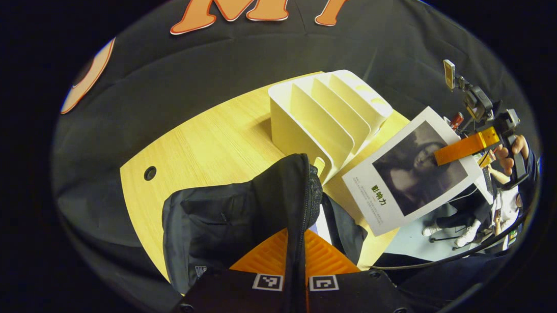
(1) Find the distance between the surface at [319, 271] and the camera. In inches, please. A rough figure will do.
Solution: 3 in
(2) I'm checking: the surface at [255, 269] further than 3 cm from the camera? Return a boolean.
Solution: True
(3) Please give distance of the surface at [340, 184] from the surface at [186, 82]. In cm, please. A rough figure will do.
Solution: 58 cm
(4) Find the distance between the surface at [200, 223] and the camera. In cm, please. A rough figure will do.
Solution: 30 cm
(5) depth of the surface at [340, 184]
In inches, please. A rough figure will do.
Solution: 16 in
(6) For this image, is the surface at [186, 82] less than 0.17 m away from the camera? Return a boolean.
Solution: False
